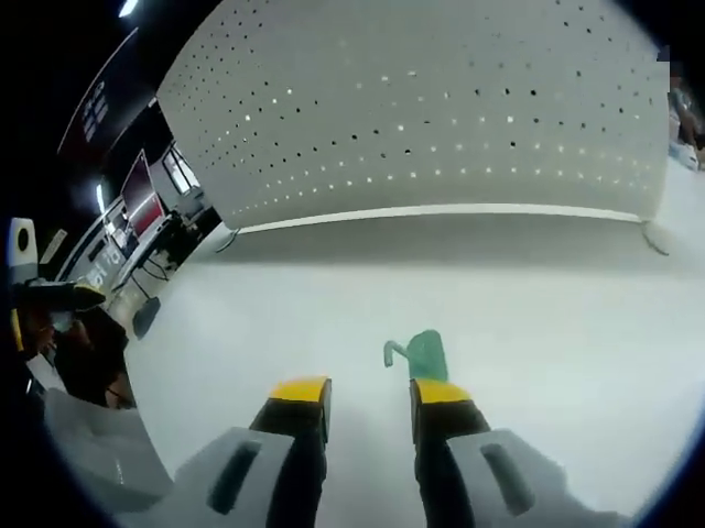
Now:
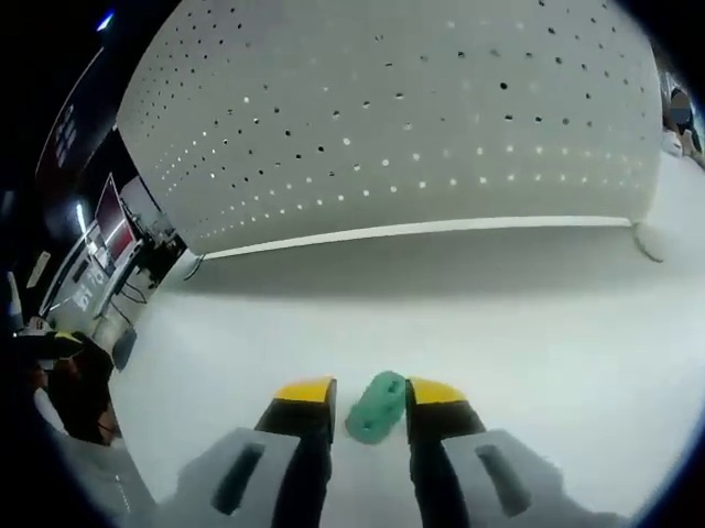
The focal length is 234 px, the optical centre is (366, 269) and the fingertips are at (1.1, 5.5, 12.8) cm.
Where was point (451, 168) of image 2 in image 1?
[472, 160]
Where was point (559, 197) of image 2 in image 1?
[574, 192]
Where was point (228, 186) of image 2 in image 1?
[266, 165]
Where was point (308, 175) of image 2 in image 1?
[341, 159]
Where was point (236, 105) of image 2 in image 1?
[279, 94]
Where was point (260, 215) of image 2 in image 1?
[294, 192]
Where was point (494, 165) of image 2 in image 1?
[514, 159]
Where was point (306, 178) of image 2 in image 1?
[339, 162]
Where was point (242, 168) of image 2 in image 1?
[281, 150]
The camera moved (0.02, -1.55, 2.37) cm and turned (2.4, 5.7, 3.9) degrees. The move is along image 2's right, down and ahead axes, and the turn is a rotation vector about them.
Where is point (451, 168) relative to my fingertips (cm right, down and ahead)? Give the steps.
Same point in image 1: (472, 160)
Lens distortion: too large to triangulate
Depth by eye ≈ 16.5 cm
Right of the camera ≈ 6.7 cm
Down from the camera ≈ -8.1 cm
From the fingertips = (right, down, depth) - fingertips = (6.7, -8.1, 16.5) - (1.1, 5.5, 12.8) = (5.6, -13.6, 3.7) cm
Is that point where the fingertips would close? no
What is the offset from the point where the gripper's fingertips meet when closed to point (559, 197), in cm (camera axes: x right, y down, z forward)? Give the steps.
Same point in image 1: (574, 192)
Lens distortion: too large to triangulate
Depth by eye ≈ 14.6 cm
Right of the camera ≈ 17.0 cm
Down from the camera ≈ -6.4 cm
From the fingertips = (right, down, depth) - fingertips = (17.0, -6.4, 14.6) - (1.1, 5.5, 12.8) = (15.9, -11.9, 1.8) cm
Is that point where the fingertips would close? no
